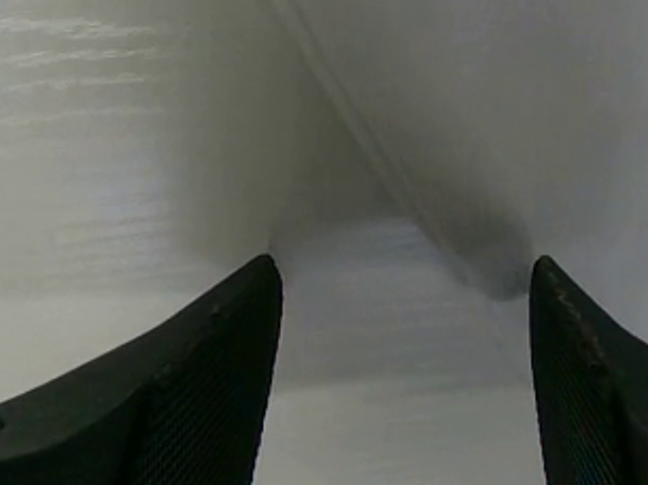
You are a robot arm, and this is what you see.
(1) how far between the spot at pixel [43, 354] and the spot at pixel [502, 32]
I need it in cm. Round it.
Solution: 10 cm
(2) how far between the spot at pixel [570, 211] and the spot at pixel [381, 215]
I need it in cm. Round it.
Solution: 3 cm
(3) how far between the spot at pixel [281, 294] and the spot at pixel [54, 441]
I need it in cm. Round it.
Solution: 8 cm
